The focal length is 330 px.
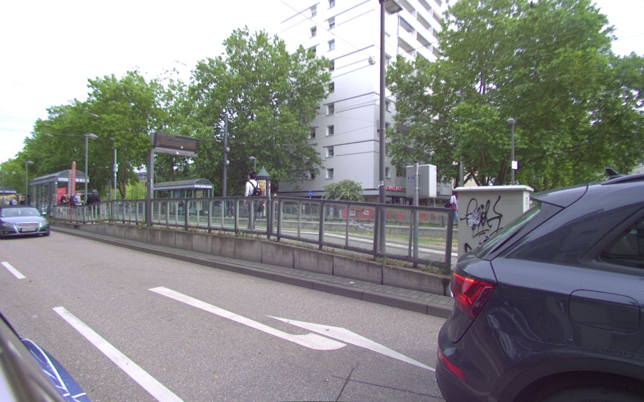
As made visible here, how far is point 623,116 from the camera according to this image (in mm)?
25497

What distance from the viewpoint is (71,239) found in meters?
14.1

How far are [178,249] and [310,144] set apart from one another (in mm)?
37452

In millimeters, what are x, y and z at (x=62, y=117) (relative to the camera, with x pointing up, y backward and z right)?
(12089, -50441, -38340)

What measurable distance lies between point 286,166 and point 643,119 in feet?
102

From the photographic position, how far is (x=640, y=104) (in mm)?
29375

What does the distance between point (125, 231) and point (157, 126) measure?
1678 inches

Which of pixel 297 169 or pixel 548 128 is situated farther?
pixel 297 169

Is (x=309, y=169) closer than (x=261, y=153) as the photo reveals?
No

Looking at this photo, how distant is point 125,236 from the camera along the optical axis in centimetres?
1241

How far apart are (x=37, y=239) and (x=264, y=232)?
12.2 metres

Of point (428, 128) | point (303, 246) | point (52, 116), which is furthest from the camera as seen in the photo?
point (52, 116)

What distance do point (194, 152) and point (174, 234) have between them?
4.01m

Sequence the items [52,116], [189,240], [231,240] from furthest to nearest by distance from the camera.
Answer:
[52,116] > [189,240] > [231,240]

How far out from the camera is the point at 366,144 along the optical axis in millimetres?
39927

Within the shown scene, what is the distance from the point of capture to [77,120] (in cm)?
4277

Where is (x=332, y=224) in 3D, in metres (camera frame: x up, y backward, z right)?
(-1.26, -17.35, 0.82)

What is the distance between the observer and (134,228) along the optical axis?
11841 millimetres

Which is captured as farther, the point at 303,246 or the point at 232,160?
the point at 232,160

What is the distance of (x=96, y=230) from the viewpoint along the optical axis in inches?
575

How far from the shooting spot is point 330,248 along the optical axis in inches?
244

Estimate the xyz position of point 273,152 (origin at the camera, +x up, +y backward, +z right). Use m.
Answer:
(5.76, -41.65, -5.46)

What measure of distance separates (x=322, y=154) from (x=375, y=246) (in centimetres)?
3830
